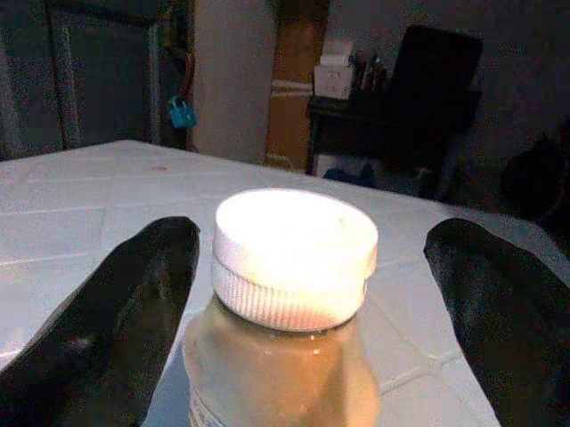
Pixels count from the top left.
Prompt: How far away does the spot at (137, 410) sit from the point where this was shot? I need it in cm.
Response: 6.8 cm.

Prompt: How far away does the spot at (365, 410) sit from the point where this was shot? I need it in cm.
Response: 10.0 cm.

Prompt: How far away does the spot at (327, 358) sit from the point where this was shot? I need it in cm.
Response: 9.0 cm.

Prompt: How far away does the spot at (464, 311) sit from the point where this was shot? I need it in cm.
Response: 8.5 cm.

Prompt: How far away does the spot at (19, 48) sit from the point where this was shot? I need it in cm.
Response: 53.0 cm.

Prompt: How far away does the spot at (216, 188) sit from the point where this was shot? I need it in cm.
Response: 52.4 cm.

